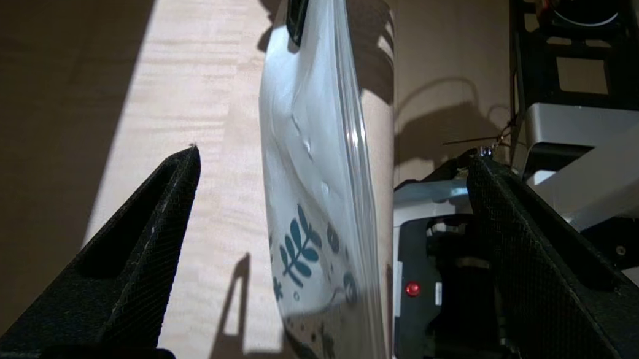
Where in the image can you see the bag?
(321, 196)

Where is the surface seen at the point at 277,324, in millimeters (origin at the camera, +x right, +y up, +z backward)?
(-26, -90, -249)

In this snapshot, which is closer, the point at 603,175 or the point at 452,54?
the point at 603,175

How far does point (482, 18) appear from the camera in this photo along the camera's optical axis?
1305 millimetres

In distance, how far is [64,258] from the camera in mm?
256

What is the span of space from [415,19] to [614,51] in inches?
33.23

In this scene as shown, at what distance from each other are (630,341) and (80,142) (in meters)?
0.32

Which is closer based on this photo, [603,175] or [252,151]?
[252,151]

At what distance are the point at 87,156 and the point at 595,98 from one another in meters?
0.54

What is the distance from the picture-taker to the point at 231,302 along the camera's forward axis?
9.92 inches

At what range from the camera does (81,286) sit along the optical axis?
0.237 ft

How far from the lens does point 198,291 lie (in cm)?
25.3

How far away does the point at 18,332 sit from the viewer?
63mm

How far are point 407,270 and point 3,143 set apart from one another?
665 millimetres

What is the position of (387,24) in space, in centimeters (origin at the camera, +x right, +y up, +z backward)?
(5.9, 13.4, -34.8)

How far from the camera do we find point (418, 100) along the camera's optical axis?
3.844 feet

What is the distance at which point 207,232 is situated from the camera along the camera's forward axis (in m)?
0.27
